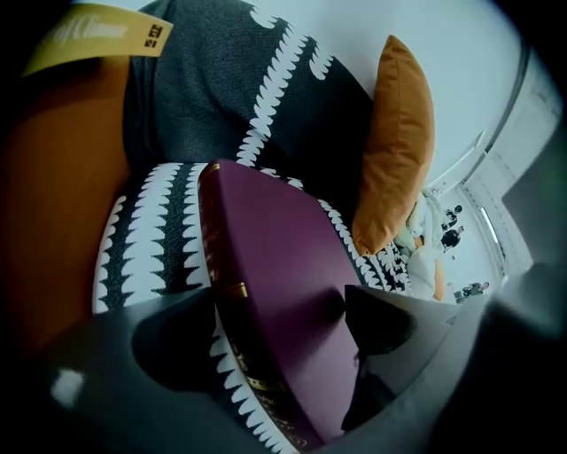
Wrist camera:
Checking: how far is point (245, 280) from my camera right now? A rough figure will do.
6 cm.
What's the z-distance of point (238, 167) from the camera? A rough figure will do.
10 cm.
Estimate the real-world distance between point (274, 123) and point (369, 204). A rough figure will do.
25 cm.
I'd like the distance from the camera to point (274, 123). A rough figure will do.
21 cm.
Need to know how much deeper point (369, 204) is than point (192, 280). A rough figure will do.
14 cm.
